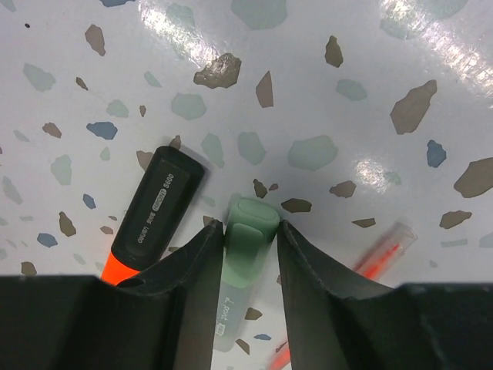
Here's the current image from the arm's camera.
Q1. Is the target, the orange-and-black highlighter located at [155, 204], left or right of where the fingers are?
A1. left

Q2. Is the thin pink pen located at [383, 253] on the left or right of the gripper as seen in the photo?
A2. right

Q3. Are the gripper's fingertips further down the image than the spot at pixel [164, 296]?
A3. no

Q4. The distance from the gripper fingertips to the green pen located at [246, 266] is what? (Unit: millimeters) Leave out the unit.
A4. 19

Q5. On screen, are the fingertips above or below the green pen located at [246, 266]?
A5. above

